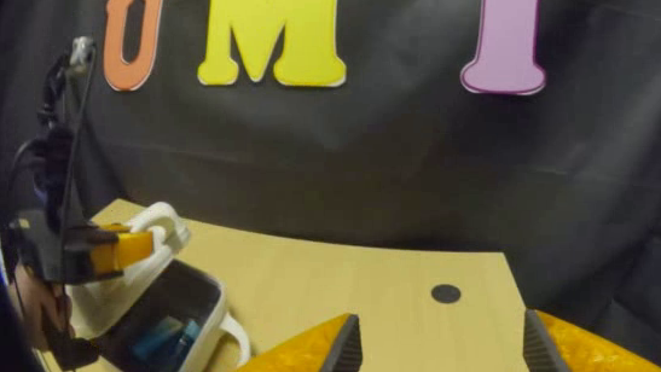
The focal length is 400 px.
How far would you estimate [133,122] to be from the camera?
0.959 metres

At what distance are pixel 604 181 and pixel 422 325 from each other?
1.734 feet

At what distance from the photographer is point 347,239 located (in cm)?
86.2

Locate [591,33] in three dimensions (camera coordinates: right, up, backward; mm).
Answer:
(500, 346, -566)

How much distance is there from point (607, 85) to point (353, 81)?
1.732ft

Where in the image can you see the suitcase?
(162, 318)

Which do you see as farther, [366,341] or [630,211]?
[630,211]

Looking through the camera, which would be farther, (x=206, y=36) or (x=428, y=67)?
(x=206, y=36)

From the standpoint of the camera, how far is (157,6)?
0.830 metres

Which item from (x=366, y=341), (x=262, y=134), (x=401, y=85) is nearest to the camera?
(x=366, y=341)

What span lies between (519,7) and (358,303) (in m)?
0.678

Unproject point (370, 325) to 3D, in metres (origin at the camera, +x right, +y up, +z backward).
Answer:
(0.053, -0.267, -0.606)

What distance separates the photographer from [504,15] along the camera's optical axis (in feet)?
1.861

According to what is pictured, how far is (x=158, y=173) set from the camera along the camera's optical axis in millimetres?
984

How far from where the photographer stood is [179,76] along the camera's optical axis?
0.863 m

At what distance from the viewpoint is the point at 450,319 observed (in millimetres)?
602

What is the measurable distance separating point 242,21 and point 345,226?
0.555 meters

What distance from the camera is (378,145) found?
0.741 meters
